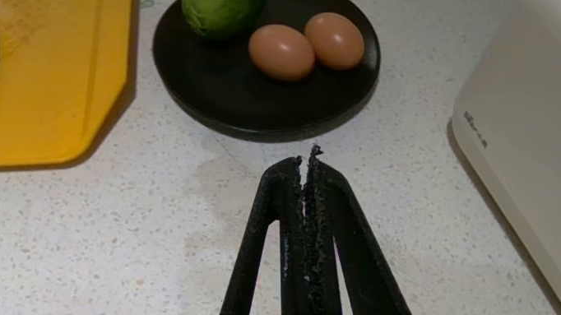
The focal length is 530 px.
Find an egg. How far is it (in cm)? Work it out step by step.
Pixel: (279, 45)
Endpoints: (258, 28), (304, 75)
Apparent span = sqrt((304 - 258)^2 + (75 - 28)^2) = 66 px
Real span: about 5.6 cm
Depth = focal length * real span / apparent span = 530 * 5.6 / 66 = 45.0 cm
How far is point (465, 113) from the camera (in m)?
0.41
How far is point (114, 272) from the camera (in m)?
0.38
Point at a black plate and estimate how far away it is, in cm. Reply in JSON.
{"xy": [253, 107], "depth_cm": 45.1}
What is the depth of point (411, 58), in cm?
50.1
